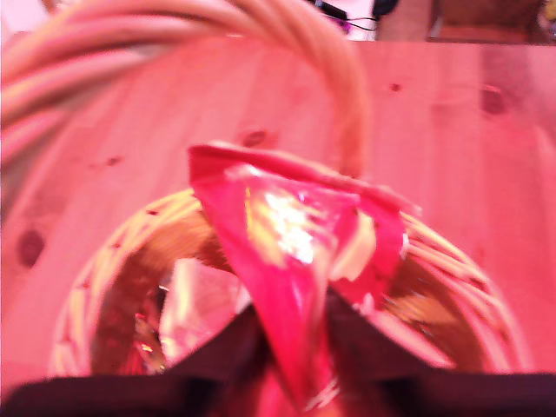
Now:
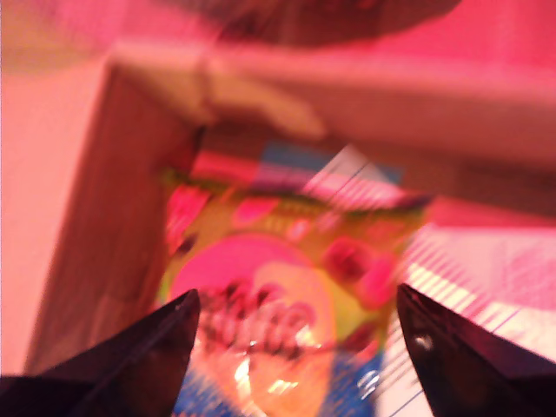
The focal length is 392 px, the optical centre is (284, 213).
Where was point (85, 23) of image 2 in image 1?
out of view
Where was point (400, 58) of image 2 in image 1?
out of view
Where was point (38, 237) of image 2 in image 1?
out of view
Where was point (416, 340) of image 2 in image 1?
on the gripper
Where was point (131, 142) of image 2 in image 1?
out of view
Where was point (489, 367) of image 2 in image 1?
on the gripper
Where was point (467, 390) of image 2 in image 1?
on the gripper
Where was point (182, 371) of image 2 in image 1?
on the gripper
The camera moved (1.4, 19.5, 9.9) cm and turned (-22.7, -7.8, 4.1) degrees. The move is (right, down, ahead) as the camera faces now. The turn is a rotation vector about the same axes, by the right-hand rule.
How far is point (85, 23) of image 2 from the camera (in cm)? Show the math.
Match in image 1: out of view, so can't triangulate
Depth ≈ 22.2 cm
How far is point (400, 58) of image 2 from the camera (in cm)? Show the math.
Match in image 1: out of view, so can't triangulate
Depth ≈ 16.8 cm
